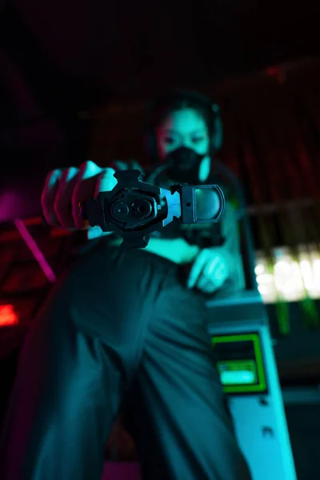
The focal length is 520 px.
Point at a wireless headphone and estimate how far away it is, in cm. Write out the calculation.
Position in the image: (178, 98)
Edge pixels: (145, 124), (219, 113)
Size in the image = sqrt((219 - 145)**2 + (124 - 113)**2) = 75 px
Physical size ~ 19.3 cm
Distance = focal length * physical size / size in the image = 520 * 19.3 / 75 = 133.8 cm
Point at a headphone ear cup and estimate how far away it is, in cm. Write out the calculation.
Position in the image: (218, 134)
Edge pixels: (217, 150), (218, 115)
Size in the image = sqrt((218 - 217)**2 + (150 - 115)**2) = 35 px
Physical size ~ 9.0 cm
Distance = focal length * physical size / size in the image = 520 * 9.0 / 35 = 133.7 cm
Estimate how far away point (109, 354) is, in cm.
92.1
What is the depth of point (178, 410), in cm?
95.3
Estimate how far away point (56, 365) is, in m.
0.88
